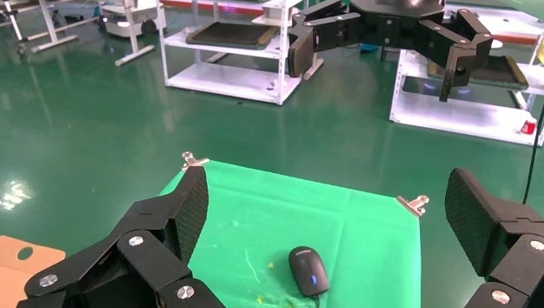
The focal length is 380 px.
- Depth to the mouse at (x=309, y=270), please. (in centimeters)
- 66.1cm
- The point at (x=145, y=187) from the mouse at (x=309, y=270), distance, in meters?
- 1.409m
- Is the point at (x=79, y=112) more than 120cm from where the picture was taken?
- Yes
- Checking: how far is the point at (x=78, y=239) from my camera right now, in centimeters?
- 163.2cm
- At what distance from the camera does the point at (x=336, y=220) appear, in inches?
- 31.2in
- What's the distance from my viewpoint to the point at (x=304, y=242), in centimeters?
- 74.9cm
